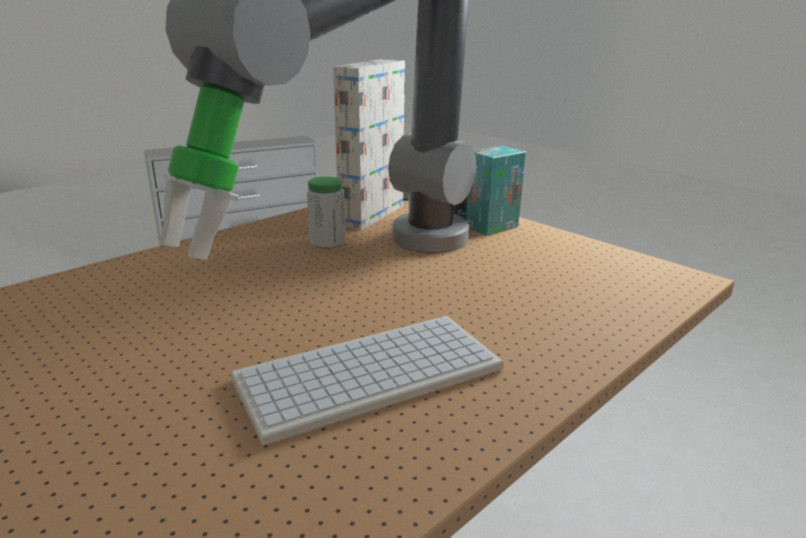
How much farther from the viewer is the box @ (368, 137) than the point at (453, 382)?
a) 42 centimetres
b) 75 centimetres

a) 42 centimetres

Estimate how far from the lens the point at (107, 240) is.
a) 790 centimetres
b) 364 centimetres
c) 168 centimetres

b) 364 centimetres

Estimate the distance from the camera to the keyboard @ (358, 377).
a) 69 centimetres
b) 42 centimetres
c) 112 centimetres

a) 69 centimetres

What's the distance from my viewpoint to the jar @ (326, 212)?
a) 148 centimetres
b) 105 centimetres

b) 105 centimetres

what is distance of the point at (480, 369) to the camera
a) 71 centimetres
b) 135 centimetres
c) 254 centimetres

a) 71 centimetres

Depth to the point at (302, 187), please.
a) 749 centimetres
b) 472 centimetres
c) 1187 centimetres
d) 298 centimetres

d) 298 centimetres

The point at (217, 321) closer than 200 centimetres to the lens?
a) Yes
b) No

a) Yes

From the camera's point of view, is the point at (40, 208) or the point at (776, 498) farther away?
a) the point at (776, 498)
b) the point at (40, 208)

b) the point at (40, 208)

